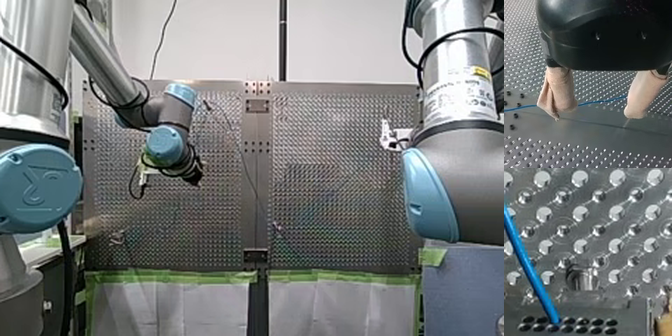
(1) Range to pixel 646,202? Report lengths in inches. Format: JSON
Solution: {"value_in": 9.1}
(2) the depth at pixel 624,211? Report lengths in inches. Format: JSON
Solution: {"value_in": 9.2}
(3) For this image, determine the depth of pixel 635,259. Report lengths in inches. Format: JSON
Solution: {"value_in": 9.7}
